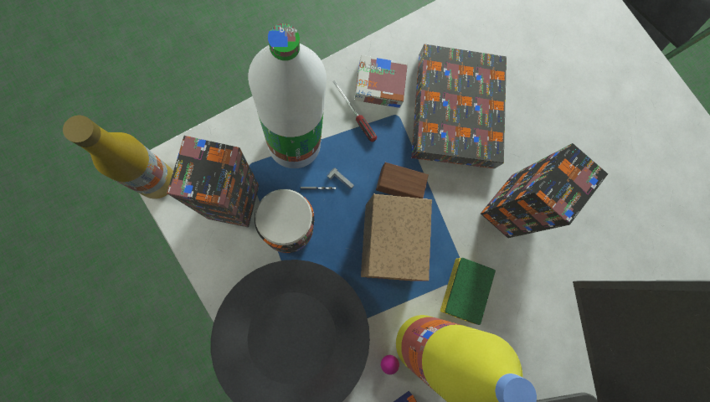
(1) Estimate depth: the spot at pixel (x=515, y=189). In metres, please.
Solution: about 0.63 m
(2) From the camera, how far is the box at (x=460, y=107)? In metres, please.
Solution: about 0.71 m
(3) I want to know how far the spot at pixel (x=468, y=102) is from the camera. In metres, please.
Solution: about 0.71 m
